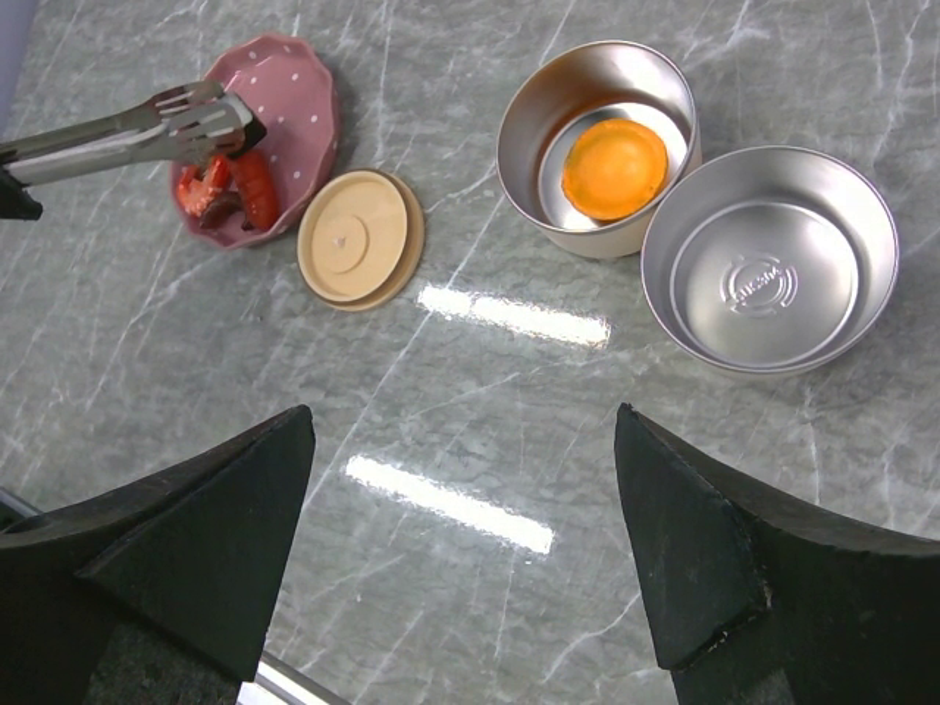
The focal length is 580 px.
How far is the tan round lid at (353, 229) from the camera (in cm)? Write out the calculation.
Real size ≈ 10.5 cm
Edges: (353, 172), (353, 301)
Apparent size = 301 - 172 = 129 px
Depth = focal length · real size / apparent size = 580 · 10.5 / 129 = 47.2 cm
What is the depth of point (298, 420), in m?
0.14
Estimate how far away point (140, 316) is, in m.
0.57
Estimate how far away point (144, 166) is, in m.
0.60
